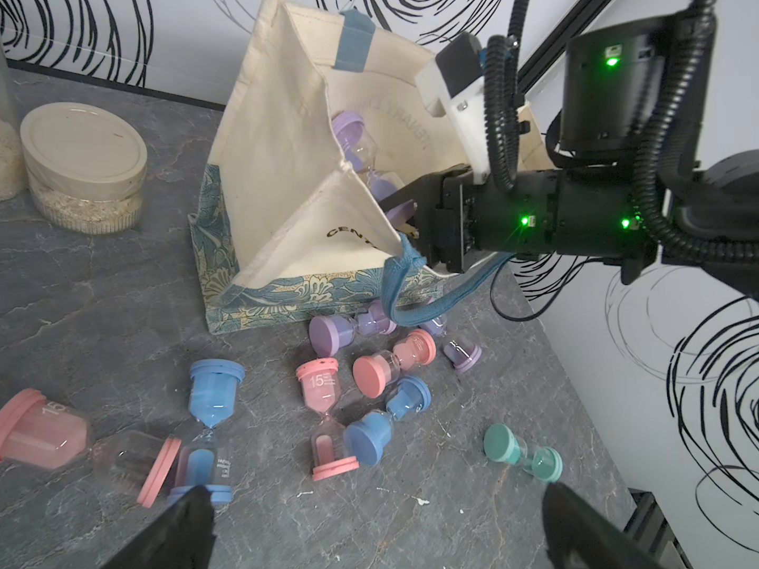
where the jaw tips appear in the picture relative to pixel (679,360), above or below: below
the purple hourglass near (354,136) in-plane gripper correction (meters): left: 0.022, then up: 0.058
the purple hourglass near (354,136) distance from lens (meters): 0.370
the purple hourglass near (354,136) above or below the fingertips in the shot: above
